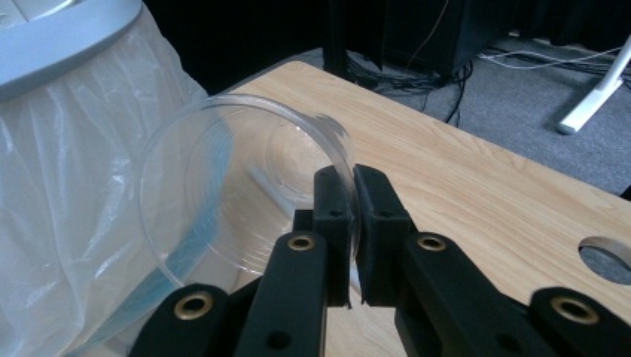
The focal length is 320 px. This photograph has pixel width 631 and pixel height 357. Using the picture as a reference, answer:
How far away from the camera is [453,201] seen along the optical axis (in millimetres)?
361

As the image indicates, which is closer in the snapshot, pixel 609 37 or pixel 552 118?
pixel 552 118

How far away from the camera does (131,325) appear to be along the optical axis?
0.246 m

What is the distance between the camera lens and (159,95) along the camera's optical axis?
0.525ft

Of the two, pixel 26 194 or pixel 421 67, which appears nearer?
pixel 26 194

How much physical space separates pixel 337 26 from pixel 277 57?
321 mm

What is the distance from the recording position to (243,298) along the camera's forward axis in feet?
0.215

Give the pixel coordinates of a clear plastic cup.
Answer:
(246, 194)

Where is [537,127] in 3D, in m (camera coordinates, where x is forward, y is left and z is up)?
(1.324, -0.919, 0.209)

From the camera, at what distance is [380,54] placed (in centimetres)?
155.3

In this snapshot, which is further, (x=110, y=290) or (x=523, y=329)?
(x=110, y=290)

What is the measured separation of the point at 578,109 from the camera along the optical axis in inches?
51.72

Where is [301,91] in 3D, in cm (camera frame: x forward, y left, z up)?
(55.7, 2.3, 14.9)

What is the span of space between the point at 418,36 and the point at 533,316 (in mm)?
1592

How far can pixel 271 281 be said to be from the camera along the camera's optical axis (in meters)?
0.061

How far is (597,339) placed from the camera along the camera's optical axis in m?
0.049

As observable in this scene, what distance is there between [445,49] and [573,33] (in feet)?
2.582

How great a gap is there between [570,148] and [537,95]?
1.201 ft
